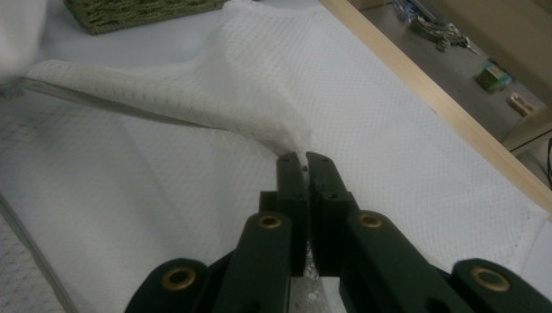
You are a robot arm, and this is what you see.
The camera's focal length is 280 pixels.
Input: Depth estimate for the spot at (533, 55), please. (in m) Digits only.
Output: 1.172
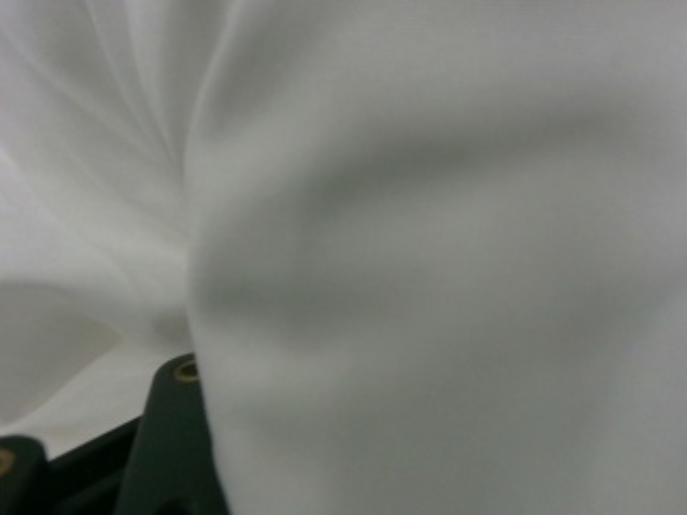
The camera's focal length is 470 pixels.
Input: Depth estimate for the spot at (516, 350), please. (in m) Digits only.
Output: 0.062
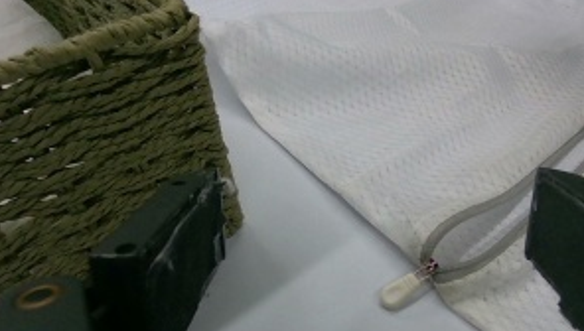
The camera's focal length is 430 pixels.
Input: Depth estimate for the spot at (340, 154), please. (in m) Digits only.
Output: 0.271
